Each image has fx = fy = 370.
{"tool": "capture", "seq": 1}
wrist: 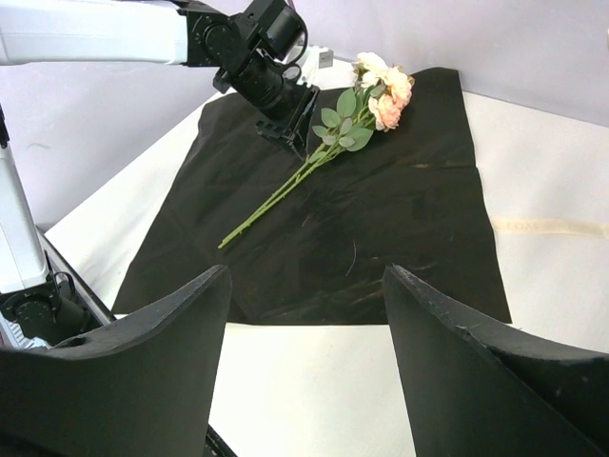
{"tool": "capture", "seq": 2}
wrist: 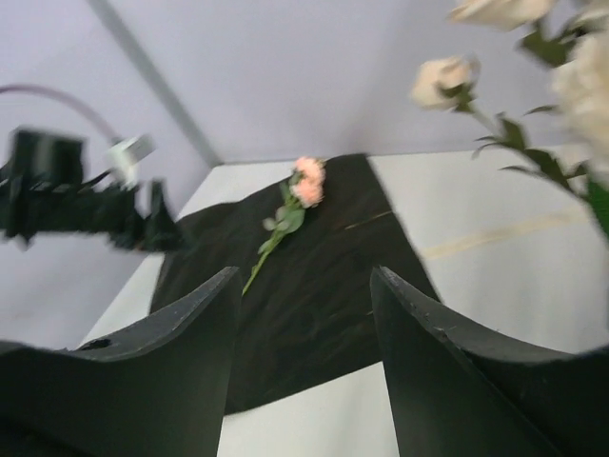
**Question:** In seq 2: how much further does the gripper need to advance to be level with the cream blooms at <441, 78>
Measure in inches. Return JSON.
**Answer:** {"answer_in": 7.2}

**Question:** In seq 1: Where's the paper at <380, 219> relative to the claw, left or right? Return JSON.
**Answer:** {"answer": "right"}

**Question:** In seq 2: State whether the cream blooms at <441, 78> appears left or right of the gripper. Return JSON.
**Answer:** {"answer": "right"}

